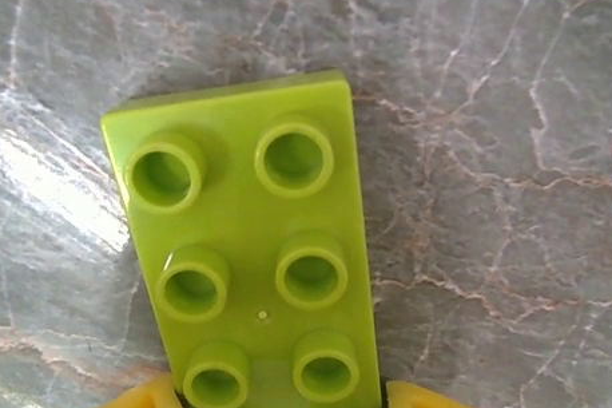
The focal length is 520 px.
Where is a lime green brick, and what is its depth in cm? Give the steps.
Position in the image: (239, 177)
Edge pixels: (153, 302), (368, 270)
Apparent size = sqrt((368 - 153)^2 + (302 - 270)^2) = 217 px
Physical size ≈ 3.0 cm
Distance from the camera = focal length * physical size / apparent size = 520 * 3.0 / 217 = 7.2 cm
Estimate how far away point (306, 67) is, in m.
0.072
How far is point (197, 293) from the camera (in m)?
0.074
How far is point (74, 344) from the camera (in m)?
0.090
